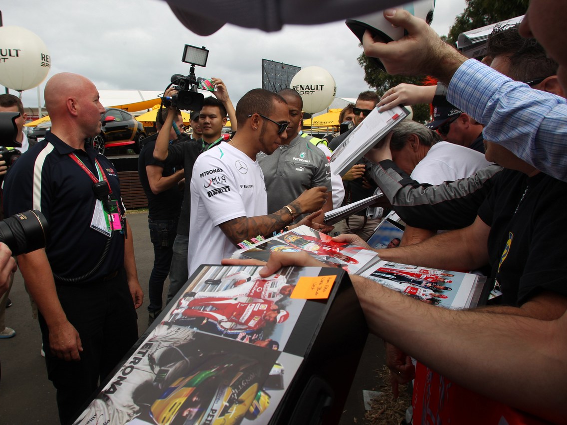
> Order the dslr camera seen at (3, 231) and the black trousers seen at (96, 336) by distance to the camera: which is closest?
A) the black trousers
B) the dslr camera
B)
> Work out how far the video camera seen at (188, 81) is from the camera's viewpoint.
A) 7 ft
B) 4 ft
C) 13 ft
D) 3 ft
A)
> Distance of the video camera seen at (188, 81) relative to the dslr camera seen at (3, 231)?
A) 3 ft
B) 9 ft
C) 5 ft
C)
